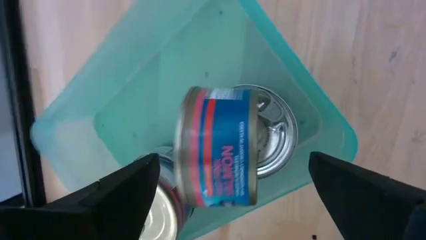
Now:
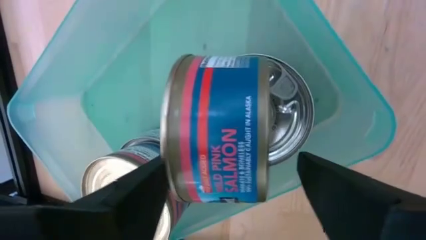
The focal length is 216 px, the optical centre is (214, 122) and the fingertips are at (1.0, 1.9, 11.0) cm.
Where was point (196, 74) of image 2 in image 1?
[202, 103]
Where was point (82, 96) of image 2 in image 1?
[94, 117]
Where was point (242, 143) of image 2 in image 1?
[238, 156]
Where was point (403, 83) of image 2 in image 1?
[370, 109]
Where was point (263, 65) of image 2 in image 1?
[253, 96]
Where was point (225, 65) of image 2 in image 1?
[225, 97]
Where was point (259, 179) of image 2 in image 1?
[250, 185]
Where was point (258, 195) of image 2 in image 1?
[250, 198]
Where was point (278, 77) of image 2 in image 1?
[267, 104]
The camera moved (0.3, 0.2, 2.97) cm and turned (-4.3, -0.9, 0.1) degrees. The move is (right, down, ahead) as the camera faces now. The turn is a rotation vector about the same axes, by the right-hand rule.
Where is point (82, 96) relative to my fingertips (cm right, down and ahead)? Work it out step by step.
In image 1: (94, 117)
Lens distortion: small
Without the rotation = (94, 117) rotated by (4.3, 0.9, -0.1) degrees = (98, 101)
Shift in x = 98 - 82 = 16 px
Pixels from centre = 98 - 214 = -116 px
Depth = (focal length × move right - pixels from centre × move ahead) / shift = (216 × 0.3 - (-116) × 2.97) / 16 = (64.8 - (-344.52)) / 16 = 409.32 / 16 = 25.6 cm
Right of the camera ≈ -15.9 cm
Down from the camera ≈ -3.1 cm
Offset = (right, down, depth) - fingertips = (-15.9, -3.1, 25.6) - (1.0, 1.9, 11.0) = (-16.9, -5.0, 14.6) cm
Between the fingers? no
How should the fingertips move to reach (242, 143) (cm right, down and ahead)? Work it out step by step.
In image 1: (238, 156)
Lens distortion: small
Without the rotation = (238, 156) rotated by (4.3, 0.9, -0.1) degrees = (241, 140)
Shift in y = 140 - 143 = -3 px, too small to triangulate
Depth ≈ 8.7 cm
Right of the camera = (x - centre x) × depth / focal length = (242 - 214) × 8.7 / 216 = 1.1 cm
Down from the camera = (y - centre y) × depth / focal length = (143 - 122) × 8.7 / 216 = 0.8 cm
Offset = (right, down, depth) - fingertips = (1.1, 0.8, 8.7) - (1.0, 1.9, 11.0) = (0.1, -1.1, -2.3) cm
Between the fingers? maybe
